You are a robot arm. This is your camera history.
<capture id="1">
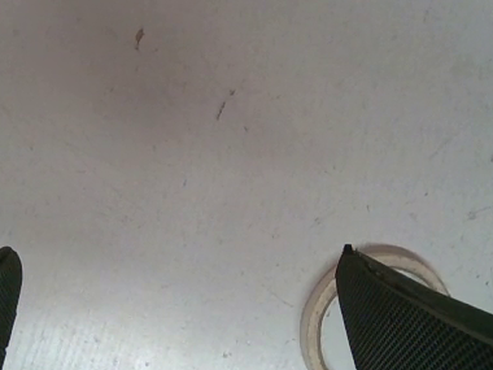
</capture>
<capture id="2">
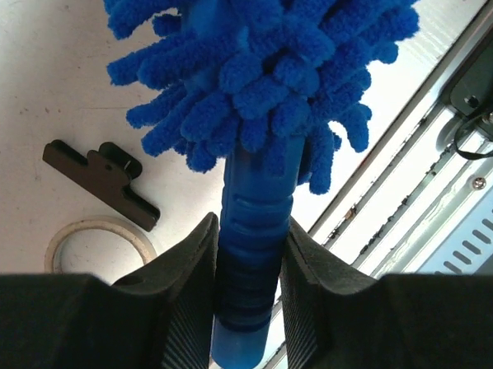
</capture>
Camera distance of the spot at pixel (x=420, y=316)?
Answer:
32 millimeters
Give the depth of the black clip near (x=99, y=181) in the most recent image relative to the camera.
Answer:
244 millimeters
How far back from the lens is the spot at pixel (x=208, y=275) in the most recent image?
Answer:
101 millimeters
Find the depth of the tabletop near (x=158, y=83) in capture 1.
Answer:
264 millimeters
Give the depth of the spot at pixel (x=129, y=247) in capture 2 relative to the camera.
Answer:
272 millimeters
